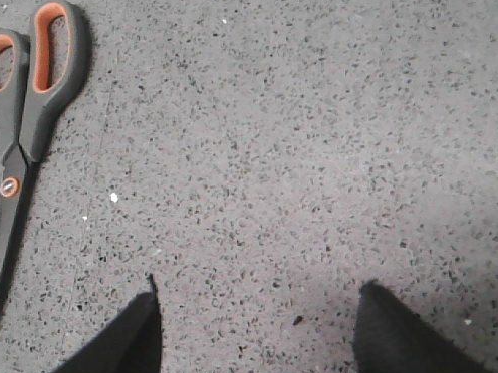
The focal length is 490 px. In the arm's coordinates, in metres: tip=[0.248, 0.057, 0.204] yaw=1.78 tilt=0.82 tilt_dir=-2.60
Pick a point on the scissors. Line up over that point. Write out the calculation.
Scissors: at (30, 103)
Going straight down, the gripper lands at: (343, 352)
Offset right in the image ≈ -0.159 m
Offset up in the image ≈ 0.142 m
Image right, in the arm's axes = (cos(yaw), sin(yaw)) = (cos(1.78), sin(1.78)) = (-0.208, 0.978)
Image up, in the arm's axes = (-sin(yaw), cos(yaw)) = (-0.978, -0.208)
Move = offset right × image right + offset up × image up = -0.159 × (-0.208, 0.978) + 0.142 × (-0.978, -0.208) = (-0.106, -0.185) m
Goal = tip + move = (0.248, 0.057) + (-0.106, -0.185) = (0.142, -0.128) m
Length of the move = √((-0.106)² + (-0.185)²) = 0.213 m
Lined up before the move (within 0.02 m)? 0.213 ≥ 0.02, so no
